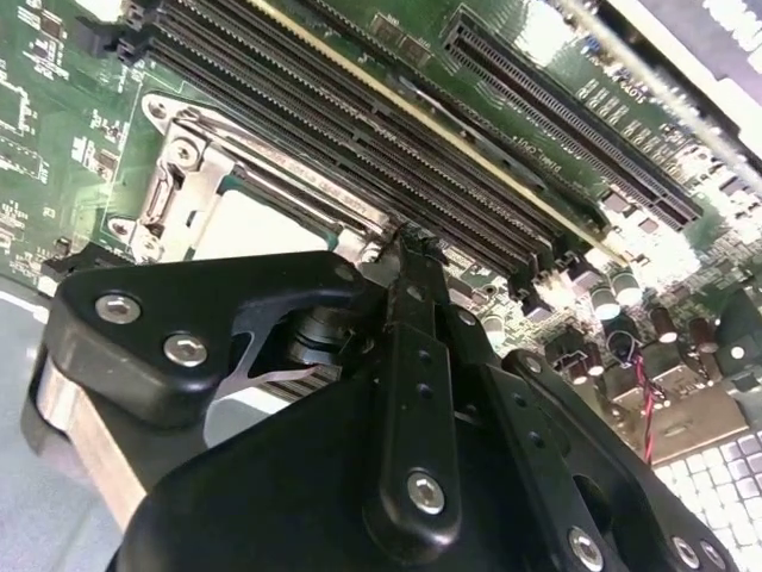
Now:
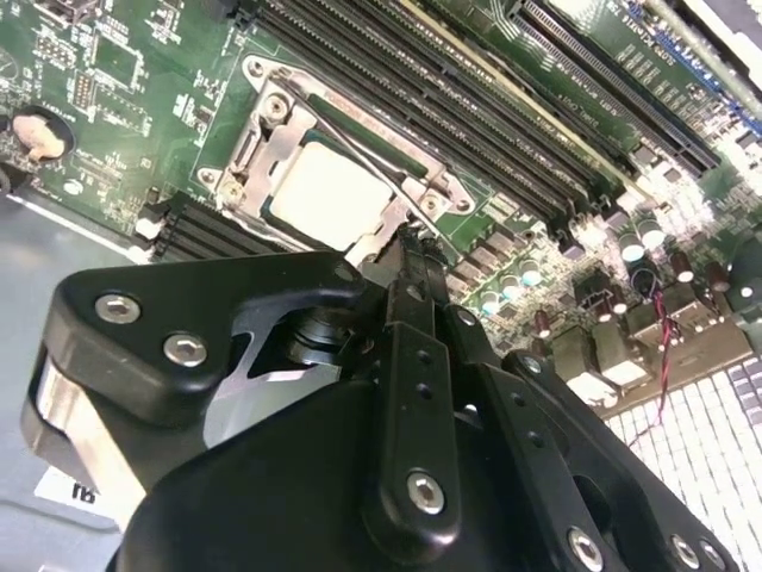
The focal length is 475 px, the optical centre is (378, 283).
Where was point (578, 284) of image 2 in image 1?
[548, 341]
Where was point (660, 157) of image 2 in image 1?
[633, 206]
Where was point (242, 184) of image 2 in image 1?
[158, 236]
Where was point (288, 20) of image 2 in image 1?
[190, 53]
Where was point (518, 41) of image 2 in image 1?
[461, 74]
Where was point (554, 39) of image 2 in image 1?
[500, 74]
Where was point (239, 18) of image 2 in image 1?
[122, 51]
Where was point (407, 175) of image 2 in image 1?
[344, 227]
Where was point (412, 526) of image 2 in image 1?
on the gripper
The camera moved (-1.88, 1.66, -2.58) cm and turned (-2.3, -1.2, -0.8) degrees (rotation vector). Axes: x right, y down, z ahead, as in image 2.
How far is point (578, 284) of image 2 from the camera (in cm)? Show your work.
In image 1: (548, 341)
Lens distortion: small
Without the rotation = (548, 341) rotated by (2.3, 1.2, 0.8) degrees = (558, 325)
Shift in y = 325 - 284 = 41 px
Pixels from centre = 325 - 283 = 42 px
Depth = (focal length * move down - pixels from centre * move ahead) / shift = (475 * 1.66 - 42 * (-2.58)) / 41 = (788.5 - (-108.36)) / 41 = 896.86 / 41 = 21.9 cm
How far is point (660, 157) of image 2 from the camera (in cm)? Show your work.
In image 1: (633, 206)
Lens distortion: small
Without the rotation = (633, 206) rotated by (2.3, 1.2, 0.8) degrees = (649, 189)
Shift in y = 189 - 157 = 32 px
Pixels from centre = 189 - 283 = -94 px
Depth = (focal length * move down - pixels from centre * move ahead) / shift = (475 * 1.66 - (-94) * (-2.58)) / 32 = (788.5 - 242.52) / 32 = 545.98 / 32 = 17.1 cm
